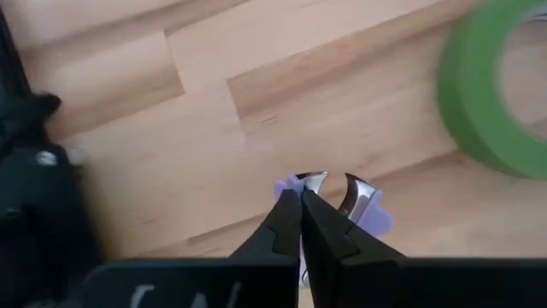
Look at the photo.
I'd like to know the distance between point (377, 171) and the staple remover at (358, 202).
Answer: 7 centimetres
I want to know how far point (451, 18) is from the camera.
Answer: 18 centimetres
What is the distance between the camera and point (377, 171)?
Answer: 19 centimetres
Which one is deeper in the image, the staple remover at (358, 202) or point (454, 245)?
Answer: Point (454, 245)
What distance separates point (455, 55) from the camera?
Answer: 16 centimetres
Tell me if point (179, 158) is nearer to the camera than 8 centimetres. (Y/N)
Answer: N
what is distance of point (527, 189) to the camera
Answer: 18 centimetres
